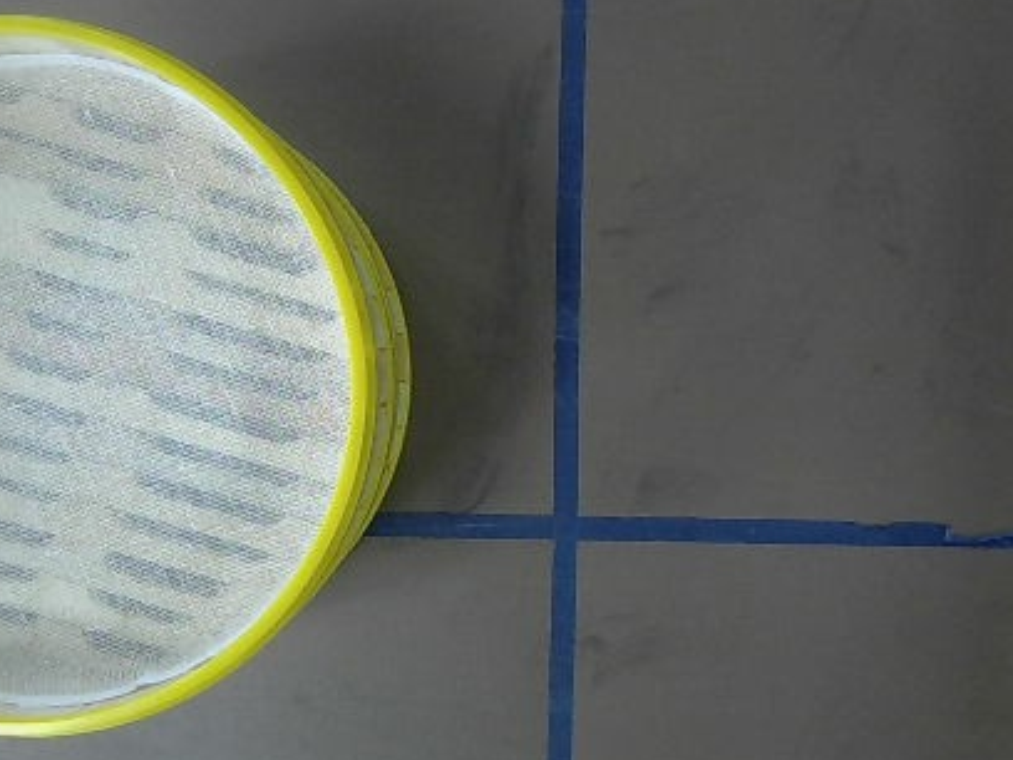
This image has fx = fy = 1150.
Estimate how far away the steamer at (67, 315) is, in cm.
34.8
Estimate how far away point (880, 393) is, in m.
0.463
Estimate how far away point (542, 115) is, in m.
0.461
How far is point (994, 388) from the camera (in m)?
0.462
